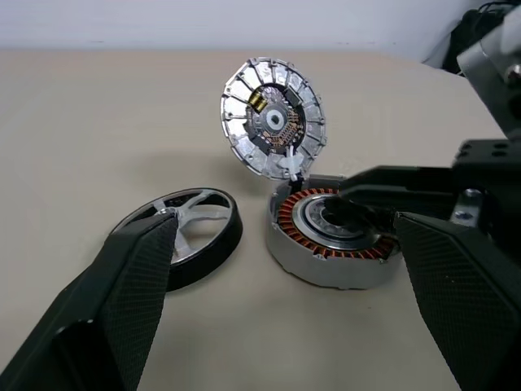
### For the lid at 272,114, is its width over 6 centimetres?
Yep

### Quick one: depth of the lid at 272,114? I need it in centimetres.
About 24.1 centimetres from the camera.

